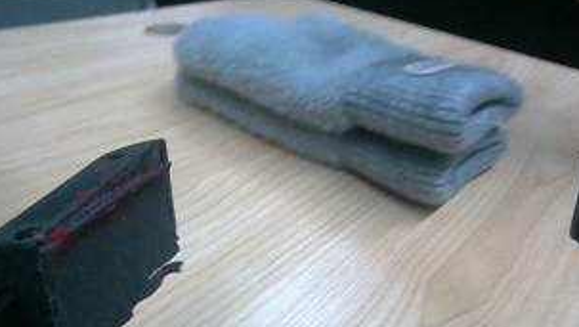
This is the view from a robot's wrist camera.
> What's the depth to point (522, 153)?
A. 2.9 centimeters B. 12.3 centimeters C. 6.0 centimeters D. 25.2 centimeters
D
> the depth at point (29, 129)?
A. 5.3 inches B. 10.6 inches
B
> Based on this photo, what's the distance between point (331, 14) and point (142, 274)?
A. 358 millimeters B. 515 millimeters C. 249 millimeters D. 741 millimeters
B
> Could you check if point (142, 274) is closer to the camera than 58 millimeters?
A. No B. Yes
A
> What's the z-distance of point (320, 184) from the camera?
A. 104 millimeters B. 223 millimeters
B
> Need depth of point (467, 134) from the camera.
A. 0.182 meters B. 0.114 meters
A
